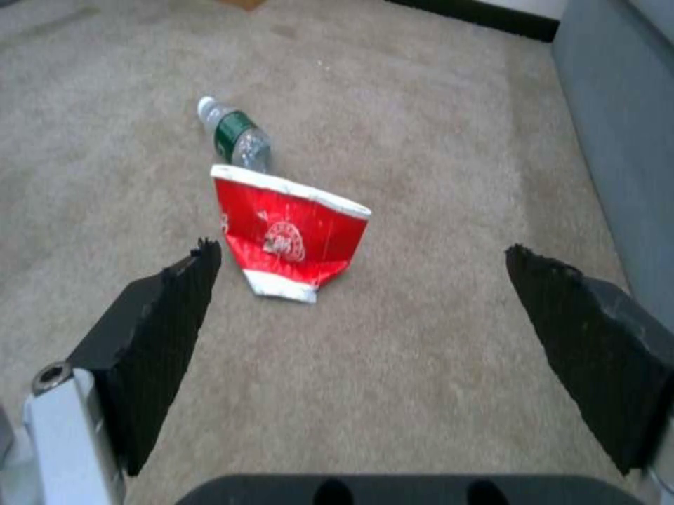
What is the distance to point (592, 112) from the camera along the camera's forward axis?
611 millimetres

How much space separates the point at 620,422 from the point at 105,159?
56.6 cm

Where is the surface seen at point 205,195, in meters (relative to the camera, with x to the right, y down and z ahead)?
(-0.174, -0.057, 0.444)

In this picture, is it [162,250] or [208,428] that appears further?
[162,250]

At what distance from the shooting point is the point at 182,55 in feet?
2.258

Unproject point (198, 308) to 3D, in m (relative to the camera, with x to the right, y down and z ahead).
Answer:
(-0.045, 0.013, 0.109)

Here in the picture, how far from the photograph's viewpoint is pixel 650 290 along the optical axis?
38.6 centimetres

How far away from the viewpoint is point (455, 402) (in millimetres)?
313

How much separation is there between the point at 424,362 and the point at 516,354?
0.100 metres

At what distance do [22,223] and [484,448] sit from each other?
522 mm

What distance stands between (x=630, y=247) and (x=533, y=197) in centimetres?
12.8

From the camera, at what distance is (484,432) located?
29.9cm

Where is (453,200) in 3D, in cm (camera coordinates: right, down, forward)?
(16.7, -5.8, 49.4)

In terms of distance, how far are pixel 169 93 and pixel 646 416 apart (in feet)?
2.213

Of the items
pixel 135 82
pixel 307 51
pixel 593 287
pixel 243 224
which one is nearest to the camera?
pixel 593 287

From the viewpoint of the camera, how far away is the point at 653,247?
0.395m

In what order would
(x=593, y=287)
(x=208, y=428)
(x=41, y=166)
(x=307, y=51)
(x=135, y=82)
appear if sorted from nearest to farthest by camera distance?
1. (x=593, y=287)
2. (x=208, y=428)
3. (x=41, y=166)
4. (x=135, y=82)
5. (x=307, y=51)

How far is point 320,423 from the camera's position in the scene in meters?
0.290

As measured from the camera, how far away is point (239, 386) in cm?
30.3

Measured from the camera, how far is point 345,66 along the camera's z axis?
2.399 ft

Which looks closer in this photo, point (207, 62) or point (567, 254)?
point (567, 254)

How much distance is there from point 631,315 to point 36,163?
2.000ft

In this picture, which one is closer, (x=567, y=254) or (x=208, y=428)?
(x=208, y=428)
